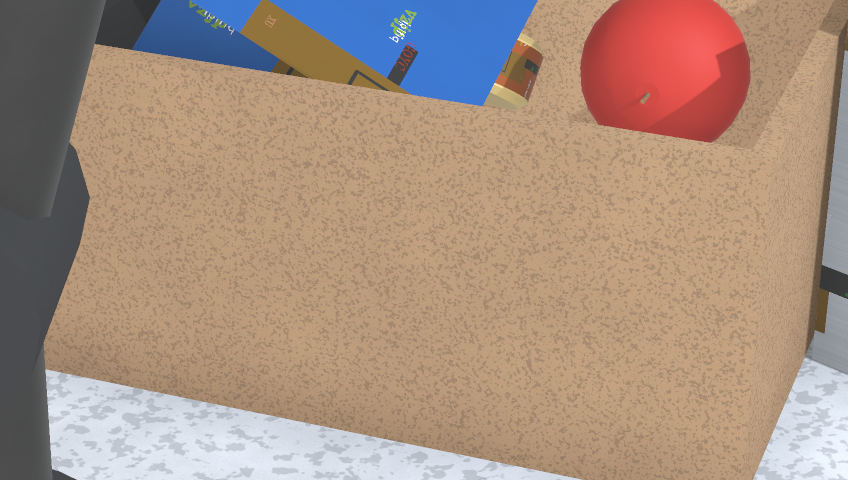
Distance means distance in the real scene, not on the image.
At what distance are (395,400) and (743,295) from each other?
0.580 ft

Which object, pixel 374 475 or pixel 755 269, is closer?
pixel 755 269

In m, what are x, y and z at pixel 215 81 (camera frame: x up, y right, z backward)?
(0.069, -0.091, -1.041)

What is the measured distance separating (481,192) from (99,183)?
18.5 cm

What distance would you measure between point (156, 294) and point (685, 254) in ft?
0.841

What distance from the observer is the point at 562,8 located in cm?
129.1

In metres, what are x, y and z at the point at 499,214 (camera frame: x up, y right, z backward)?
(0.011, 0.032, -1.021)

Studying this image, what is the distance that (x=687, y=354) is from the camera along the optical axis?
1.020 m

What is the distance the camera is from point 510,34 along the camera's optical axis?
3.702 ft

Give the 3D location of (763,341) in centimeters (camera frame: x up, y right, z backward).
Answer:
(-4.4, 14.7, -102.8)

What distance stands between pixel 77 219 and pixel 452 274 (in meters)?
0.193

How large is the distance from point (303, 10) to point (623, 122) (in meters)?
0.181

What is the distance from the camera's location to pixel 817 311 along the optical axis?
1.152 metres

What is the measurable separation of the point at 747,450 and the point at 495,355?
11.8cm

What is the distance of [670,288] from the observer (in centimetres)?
100.9

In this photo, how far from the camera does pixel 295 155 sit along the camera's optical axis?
1043mm

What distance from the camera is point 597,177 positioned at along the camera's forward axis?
998 mm

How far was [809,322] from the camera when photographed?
1162 mm

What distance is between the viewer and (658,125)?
115.4cm
